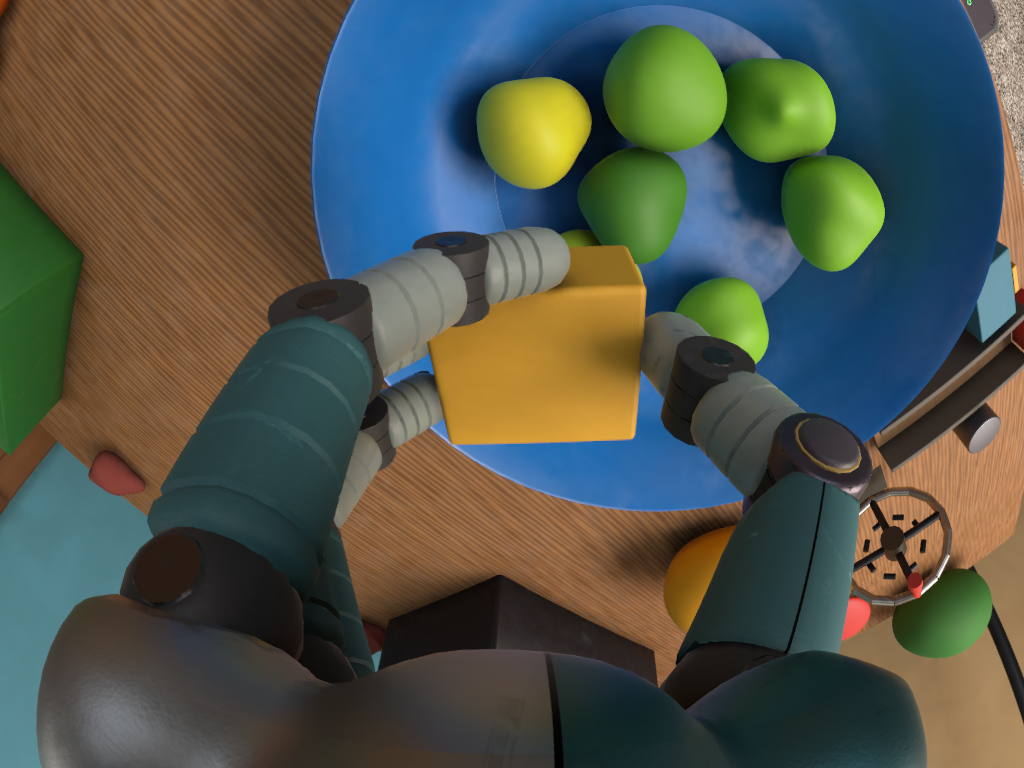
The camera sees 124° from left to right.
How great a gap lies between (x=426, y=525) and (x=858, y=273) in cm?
79.1

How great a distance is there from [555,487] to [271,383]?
43.7 cm

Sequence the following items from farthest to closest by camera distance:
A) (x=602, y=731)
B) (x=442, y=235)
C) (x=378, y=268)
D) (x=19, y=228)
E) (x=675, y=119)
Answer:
1. (x=19, y=228)
2. (x=675, y=119)
3. (x=442, y=235)
4. (x=378, y=268)
5. (x=602, y=731)

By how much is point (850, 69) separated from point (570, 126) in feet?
1.05

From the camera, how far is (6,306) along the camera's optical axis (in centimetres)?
37.8

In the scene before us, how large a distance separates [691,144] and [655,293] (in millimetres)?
205

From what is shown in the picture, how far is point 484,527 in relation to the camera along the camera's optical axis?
82.0cm

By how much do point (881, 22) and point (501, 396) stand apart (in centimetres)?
49.3

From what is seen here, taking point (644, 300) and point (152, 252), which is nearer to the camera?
point (644, 300)

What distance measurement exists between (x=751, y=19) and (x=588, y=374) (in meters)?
0.44

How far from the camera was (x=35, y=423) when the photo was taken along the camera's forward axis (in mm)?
628

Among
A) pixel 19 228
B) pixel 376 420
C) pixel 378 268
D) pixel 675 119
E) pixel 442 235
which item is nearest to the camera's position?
pixel 378 268

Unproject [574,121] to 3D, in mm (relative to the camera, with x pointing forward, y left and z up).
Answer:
(359, -54, 225)

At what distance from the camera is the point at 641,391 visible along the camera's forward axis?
56.8 centimetres

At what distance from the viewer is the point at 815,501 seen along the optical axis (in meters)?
0.10

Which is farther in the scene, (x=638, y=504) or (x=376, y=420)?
(x=638, y=504)

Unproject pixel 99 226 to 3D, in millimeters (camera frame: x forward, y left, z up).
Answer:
(498, 632, 241)

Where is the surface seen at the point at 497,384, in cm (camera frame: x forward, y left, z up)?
(20.3, 0.6, 0.0)

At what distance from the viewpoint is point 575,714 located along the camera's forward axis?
3.4cm

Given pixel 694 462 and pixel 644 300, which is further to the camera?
pixel 694 462

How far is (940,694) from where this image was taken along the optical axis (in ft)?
4.53

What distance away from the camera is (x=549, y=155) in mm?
358

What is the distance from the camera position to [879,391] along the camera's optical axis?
1.398 feet
